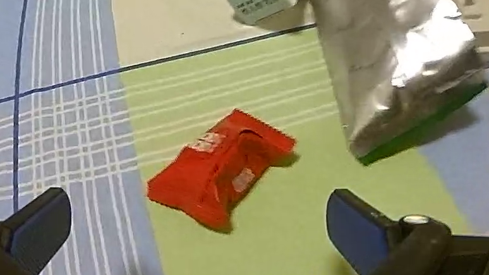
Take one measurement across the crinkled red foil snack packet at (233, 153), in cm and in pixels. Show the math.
Real size: about 6.1 cm
Opposite edges: (182, 212), (261, 121)
Apparent size = sqrt((261 - 182)^2 + (212 - 121)^2) = 121 px
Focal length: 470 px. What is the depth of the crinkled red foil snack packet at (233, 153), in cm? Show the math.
Distance = focal length * real size / apparent size = 470 * 6.1 / 121 = 23.7 cm
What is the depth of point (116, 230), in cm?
22.3
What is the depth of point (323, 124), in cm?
25.4
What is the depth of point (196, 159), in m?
0.225
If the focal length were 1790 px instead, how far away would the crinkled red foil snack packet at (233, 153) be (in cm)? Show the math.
Distance = focal length * real size / apparent size = 1790 * 6.1 / 121 = 90.2 cm
